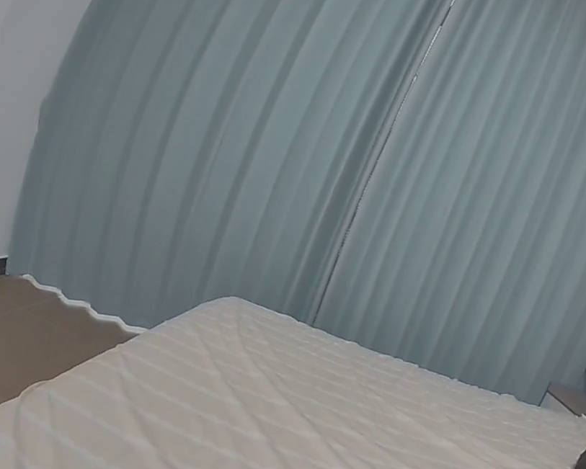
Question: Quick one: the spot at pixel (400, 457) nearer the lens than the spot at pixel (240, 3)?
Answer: Yep

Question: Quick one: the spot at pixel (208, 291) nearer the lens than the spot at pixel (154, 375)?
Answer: Nope

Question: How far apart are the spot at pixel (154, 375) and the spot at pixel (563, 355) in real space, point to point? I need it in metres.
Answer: 1.84

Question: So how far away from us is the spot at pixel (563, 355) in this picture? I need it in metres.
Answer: 1.50

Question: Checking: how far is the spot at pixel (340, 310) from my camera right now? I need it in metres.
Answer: 1.66

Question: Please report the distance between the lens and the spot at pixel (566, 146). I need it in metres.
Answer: 1.46

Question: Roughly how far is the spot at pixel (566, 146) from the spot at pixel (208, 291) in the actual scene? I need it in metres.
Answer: 1.82

